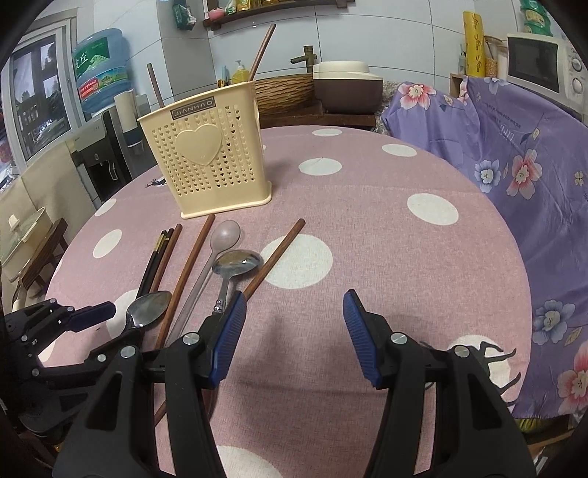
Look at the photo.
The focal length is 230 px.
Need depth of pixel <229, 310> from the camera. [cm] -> The depth is 9.9 cm.
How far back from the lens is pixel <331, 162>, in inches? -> Its depth is about 14.5 in.
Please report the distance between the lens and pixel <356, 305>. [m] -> It's 0.102 m away.
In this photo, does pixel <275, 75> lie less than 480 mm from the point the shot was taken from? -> nope
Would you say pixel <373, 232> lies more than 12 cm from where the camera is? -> yep
